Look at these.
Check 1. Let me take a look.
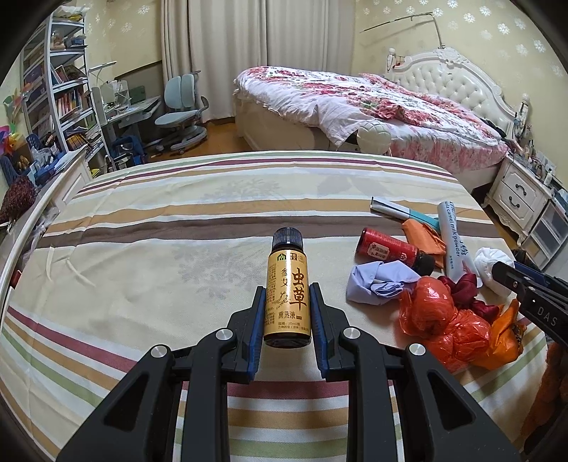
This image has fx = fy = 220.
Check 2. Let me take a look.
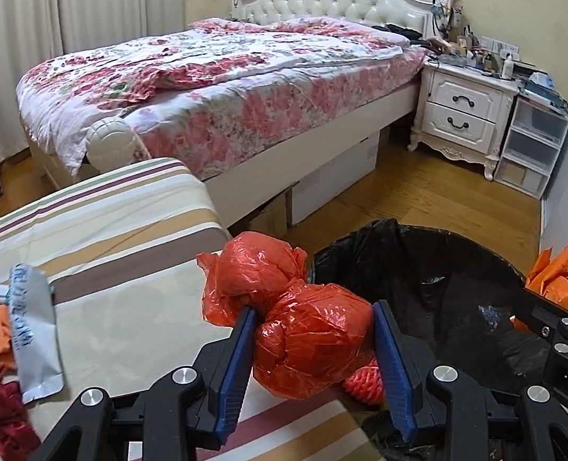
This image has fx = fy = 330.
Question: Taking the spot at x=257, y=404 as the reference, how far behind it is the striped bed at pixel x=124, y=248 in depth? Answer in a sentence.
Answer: The depth gap between the spot at x=257, y=404 and the farther striped bed at pixel x=124, y=248 is 0.090 m.

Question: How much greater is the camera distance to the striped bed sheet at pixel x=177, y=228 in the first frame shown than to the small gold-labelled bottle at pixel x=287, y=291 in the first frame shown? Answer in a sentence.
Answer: The range offset of the striped bed sheet at pixel x=177, y=228 in the first frame shown beyond the small gold-labelled bottle at pixel x=287, y=291 in the first frame shown is 0.101 m.

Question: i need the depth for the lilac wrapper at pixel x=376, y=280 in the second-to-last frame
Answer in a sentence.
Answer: In camera coordinates, the lilac wrapper at pixel x=376, y=280 in the second-to-last frame has a depth of 0.144 m.

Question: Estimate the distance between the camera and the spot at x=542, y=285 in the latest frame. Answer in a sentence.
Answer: The spot at x=542, y=285 in the latest frame is at a depth of 0.133 m.

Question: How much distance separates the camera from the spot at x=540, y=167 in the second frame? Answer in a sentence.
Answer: In camera coordinates, the spot at x=540, y=167 in the second frame has a depth of 1.301 m.

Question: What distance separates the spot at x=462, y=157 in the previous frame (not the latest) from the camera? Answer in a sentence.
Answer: The camera is separated from the spot at x=462, y=157 in the previous frame (not the latest) by 0.733 m.

